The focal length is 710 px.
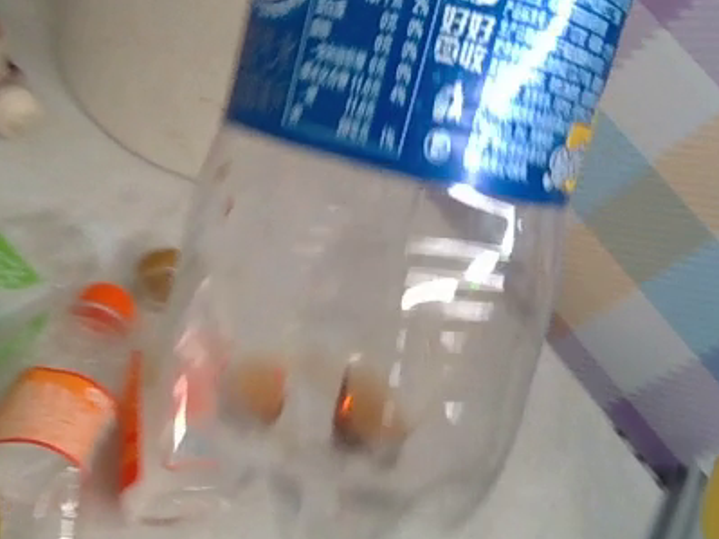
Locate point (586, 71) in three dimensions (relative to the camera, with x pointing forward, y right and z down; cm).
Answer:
(10.3, 3.3, -2.9)

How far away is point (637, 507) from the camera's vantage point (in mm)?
637

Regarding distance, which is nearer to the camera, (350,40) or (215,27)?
(350,40)

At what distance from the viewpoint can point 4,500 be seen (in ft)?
1.02

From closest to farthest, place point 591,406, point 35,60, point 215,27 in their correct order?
point 215,27
point 35,60
point 591,406

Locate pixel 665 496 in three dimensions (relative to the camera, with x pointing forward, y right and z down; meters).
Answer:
(0.674, 0.285, 0.210)

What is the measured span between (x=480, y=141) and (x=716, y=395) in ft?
2.30

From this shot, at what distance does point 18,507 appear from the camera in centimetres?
30.7

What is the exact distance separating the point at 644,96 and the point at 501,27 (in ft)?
2.01

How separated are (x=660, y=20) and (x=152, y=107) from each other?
1.455ft

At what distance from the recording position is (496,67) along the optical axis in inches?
3.79

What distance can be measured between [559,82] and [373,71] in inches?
1.06

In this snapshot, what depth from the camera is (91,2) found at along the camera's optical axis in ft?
1.53

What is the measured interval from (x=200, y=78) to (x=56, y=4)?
7.55 inches

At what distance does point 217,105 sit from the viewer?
469mm

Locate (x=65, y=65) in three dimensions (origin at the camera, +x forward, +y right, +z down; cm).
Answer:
(50.8, -21.7, -15.0)

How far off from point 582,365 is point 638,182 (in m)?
0.21

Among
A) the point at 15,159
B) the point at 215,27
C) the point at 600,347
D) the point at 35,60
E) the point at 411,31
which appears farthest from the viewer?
the point at 600,347

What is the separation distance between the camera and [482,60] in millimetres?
96

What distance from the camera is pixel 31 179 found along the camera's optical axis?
450 millimetres

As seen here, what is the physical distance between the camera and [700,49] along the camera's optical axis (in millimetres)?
606

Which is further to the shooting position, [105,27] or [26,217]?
[105,27]
